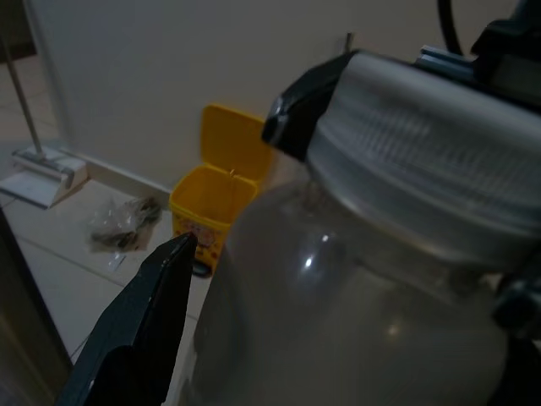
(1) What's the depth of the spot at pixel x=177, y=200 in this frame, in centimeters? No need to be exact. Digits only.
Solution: 105
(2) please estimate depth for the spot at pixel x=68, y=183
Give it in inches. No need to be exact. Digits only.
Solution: 50
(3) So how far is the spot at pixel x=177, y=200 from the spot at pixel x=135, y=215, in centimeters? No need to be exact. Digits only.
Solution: 22
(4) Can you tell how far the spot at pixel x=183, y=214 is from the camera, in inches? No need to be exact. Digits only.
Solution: 39
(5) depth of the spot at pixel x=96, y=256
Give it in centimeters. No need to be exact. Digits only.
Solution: 112
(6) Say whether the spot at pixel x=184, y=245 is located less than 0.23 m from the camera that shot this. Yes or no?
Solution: yes
